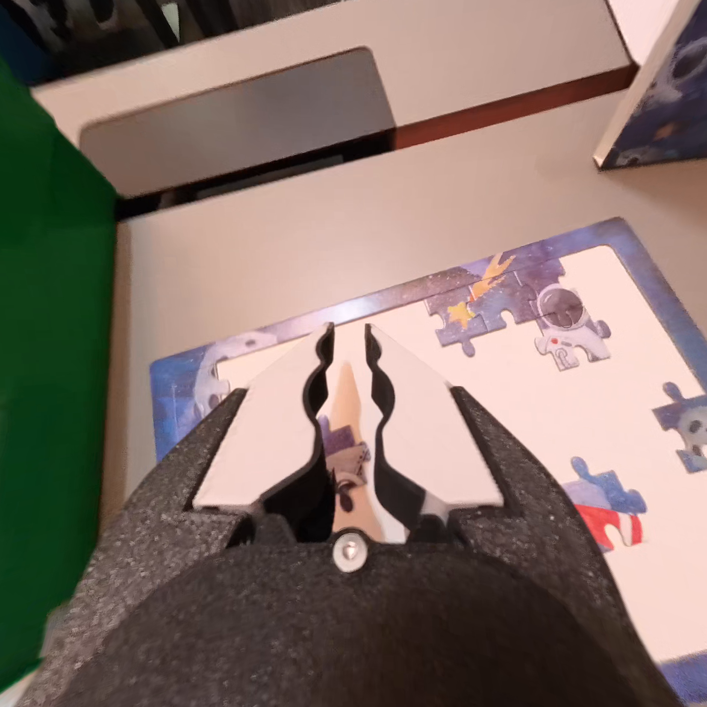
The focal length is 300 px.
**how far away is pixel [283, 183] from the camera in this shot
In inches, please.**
8.7 inches

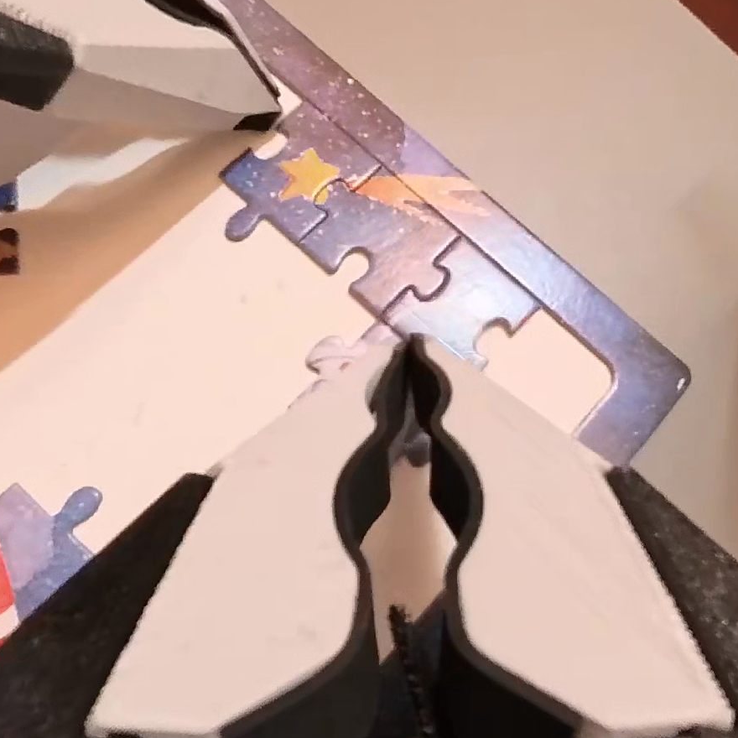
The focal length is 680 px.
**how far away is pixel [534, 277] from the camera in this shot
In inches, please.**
6.8 inches

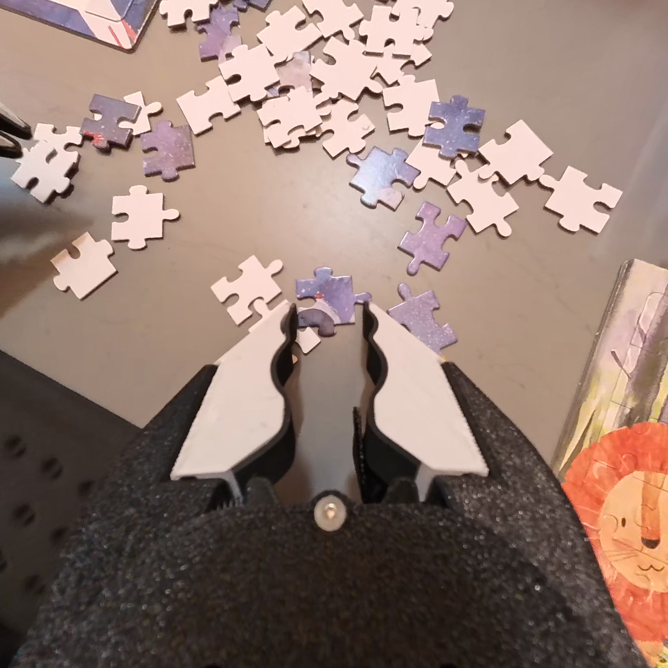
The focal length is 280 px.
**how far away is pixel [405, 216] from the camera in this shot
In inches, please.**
6.3 inches

